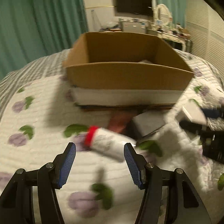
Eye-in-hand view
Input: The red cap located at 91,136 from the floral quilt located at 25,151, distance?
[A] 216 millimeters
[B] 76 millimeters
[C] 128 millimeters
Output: [C]
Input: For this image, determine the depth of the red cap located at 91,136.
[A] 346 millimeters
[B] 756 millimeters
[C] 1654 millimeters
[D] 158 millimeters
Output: [D]
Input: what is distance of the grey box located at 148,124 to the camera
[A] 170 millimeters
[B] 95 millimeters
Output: [A]
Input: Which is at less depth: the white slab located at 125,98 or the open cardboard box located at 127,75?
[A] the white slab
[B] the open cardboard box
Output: [B]
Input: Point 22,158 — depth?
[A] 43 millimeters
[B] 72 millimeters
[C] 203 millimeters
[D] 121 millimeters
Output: [D]
